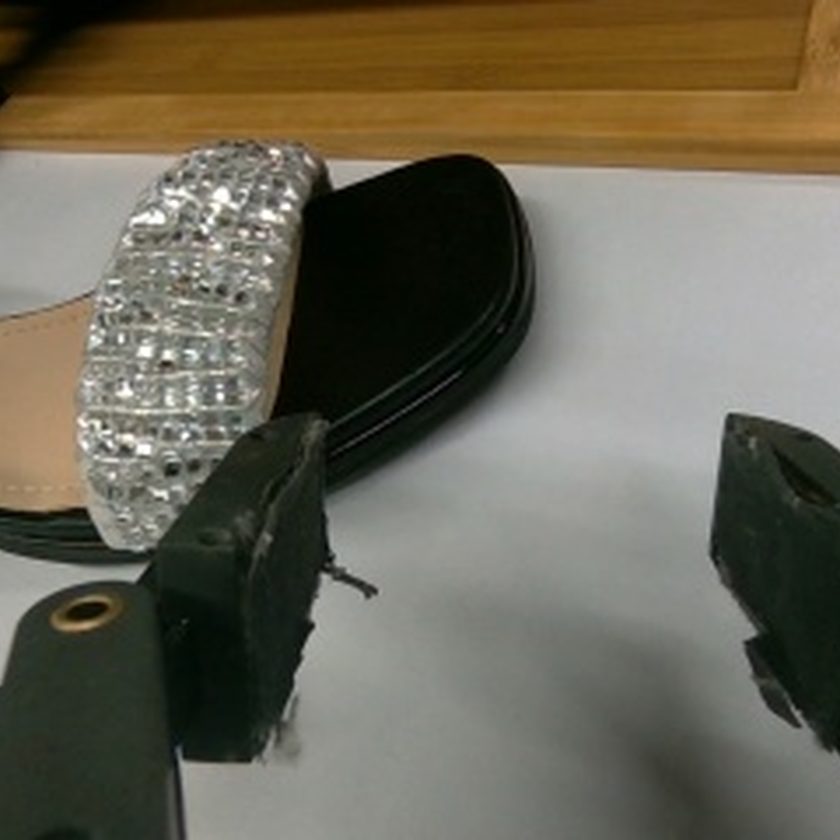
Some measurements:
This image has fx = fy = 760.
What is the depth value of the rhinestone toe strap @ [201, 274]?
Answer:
Its depth is about 5.2 in.
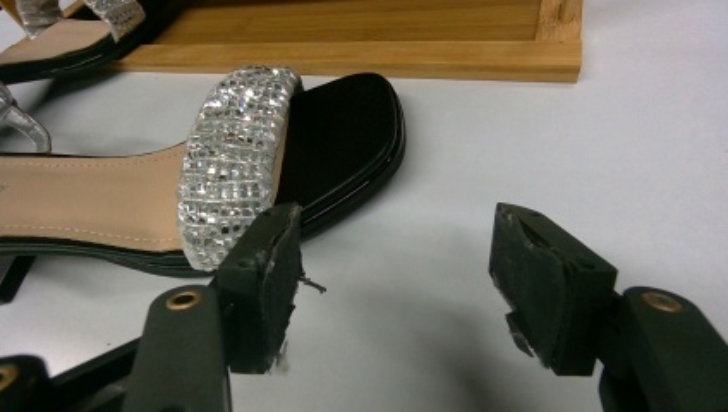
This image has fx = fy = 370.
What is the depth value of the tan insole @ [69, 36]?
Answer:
Its depth is about 11.0 in.
